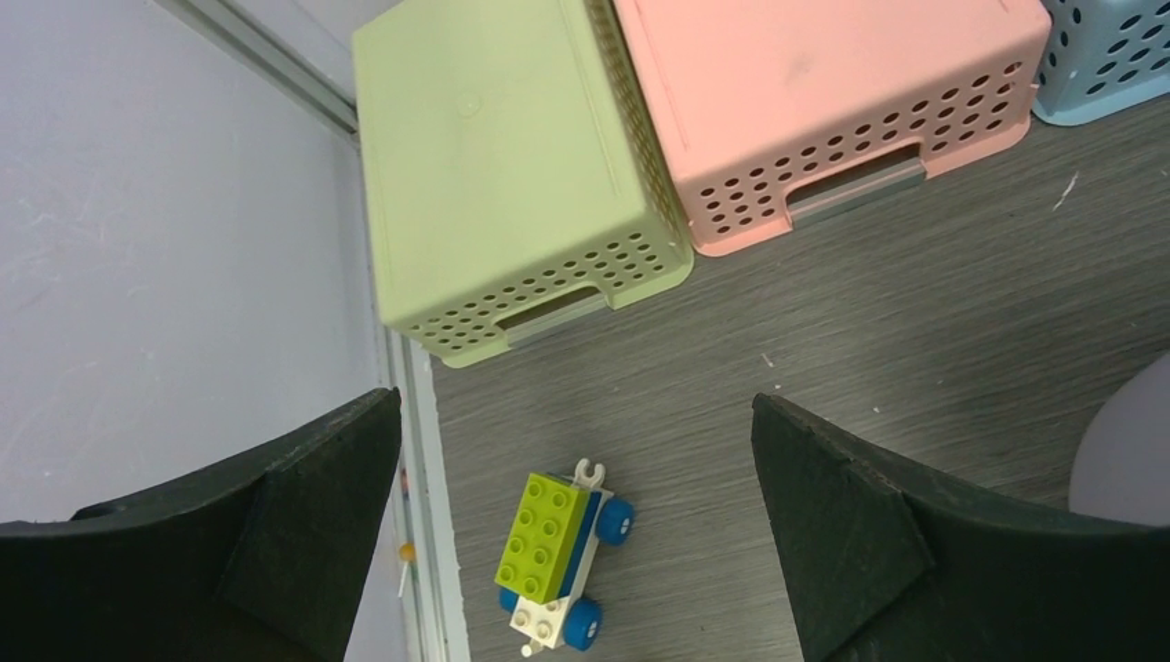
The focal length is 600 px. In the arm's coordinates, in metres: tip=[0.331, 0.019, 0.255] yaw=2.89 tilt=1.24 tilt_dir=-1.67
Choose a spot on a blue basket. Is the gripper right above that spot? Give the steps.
Blue basket: pixel (1103, 72)
Spot straight below the gripper: (737, 484)
Offset right in the picture ≈ 0.213 m
Offset up in the picture ≈ 0.201 m
Picture right, in the arm's axes = (cos(yaw), sin(yaw)) = (cos(2.89), sin(2.89)) = (-0.969, 0.249)
Picture up, in the arm's axes = (-sin(yaw), cos(yaw)) = (-0.249, -0.969)
Move = offset right · picture right + offset up · picture up = 0.213 · (-0.969, 0.249) + 0.201 · (-0.249, -0.969) = (-0.256, -0.142) m
New position = tip + move = (0.331, 0.019) + (-0.256, -0.142) = (0.075, -0.123) m
Distance to move = √((-0.256)² + (-0.142)²) = 0.293 m
Lined up (within 0.02 m)? 0.293 ≥ 0.02, so no
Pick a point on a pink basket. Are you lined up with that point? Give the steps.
Pink basket: pixel (831, 95)
Spot straight below the gripper: (737, 484)
Offset right in the picture ≈ 0.079 m
Offset up in the picture ≈ 0.188 m
Picture right, in the arm's axes = (cos(yaw), sin(yaw)) = (cos(2.89), sin(2.89)) = (-0.969, 0.249)
Picture up, in the arm's axes = (-sin(yaw), cos(yaw)) = (-0.249, -0.969)
Move = offset right · picture right + offset up · picture up = 0.079 · (-0.969, 0.249) + 0.188 · (-0.249, -0.969) = (-0.123, -0.163) m
New position = tip + move = (0.331, 0.019) + (-0.123, -0.163) = (0.208, -0.144) m
Distance to move = √((-0.123)² + (-0.163)²) = 0.204 m
Lined up (within 0.02 m)? 0.204 ≥ 0.02, so no
